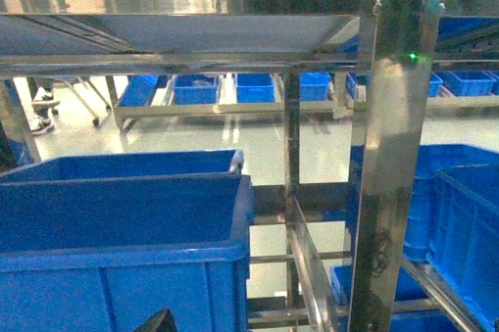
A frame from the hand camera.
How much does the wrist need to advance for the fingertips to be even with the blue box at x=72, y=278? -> around 22.4 centimetres
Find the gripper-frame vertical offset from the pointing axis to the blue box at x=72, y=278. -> 16.6 centimetres down
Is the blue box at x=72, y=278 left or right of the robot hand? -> left
